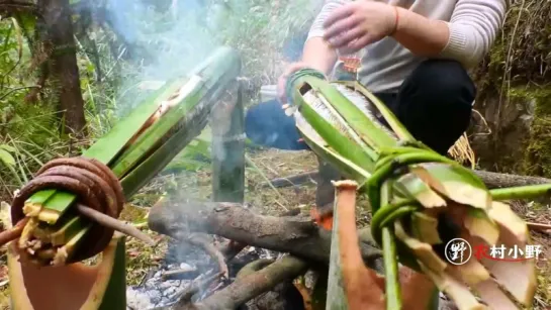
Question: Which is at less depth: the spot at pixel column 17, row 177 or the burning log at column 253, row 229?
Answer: Going with the burning log at column 253, row 229.

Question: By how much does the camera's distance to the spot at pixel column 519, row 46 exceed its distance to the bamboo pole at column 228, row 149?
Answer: Depth difference is 0.54 metres.

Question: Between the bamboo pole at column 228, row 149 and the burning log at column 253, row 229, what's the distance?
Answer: The distance is about 0.38 metres.

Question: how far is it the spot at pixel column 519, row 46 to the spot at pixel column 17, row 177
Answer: Best guess: 1.38 metres.

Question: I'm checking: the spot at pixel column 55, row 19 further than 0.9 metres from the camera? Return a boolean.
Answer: True

